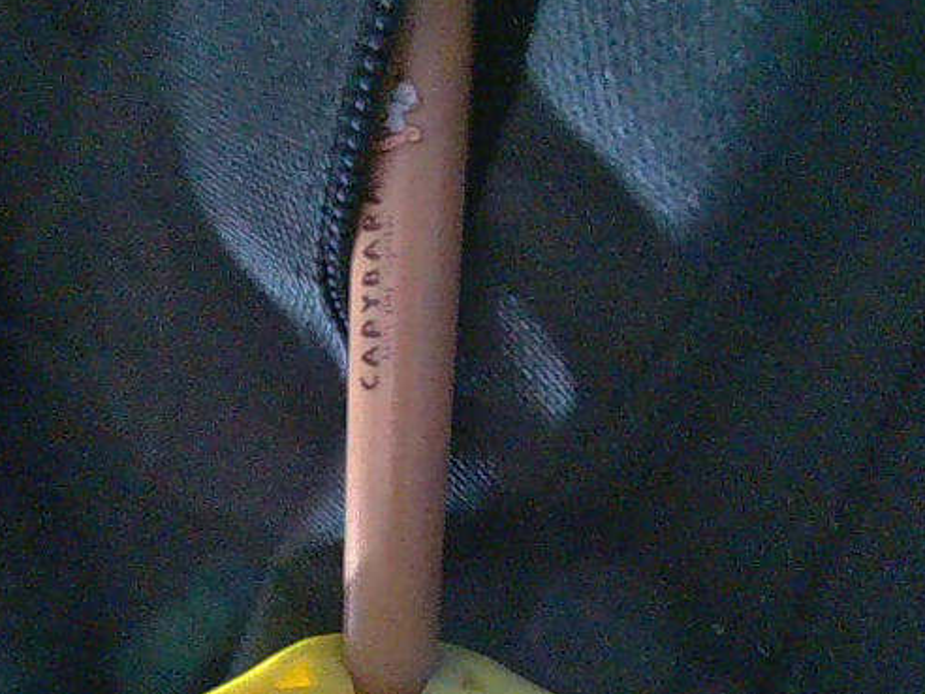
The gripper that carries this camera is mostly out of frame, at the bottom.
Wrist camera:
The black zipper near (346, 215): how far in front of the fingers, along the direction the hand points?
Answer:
The black zipper near (346, 215): 0.008 meters.
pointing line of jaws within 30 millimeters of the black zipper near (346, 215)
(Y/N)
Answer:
N.
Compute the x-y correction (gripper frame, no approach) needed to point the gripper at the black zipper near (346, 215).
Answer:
The gripper should go 0.005 meters left and 0.057 meters up.
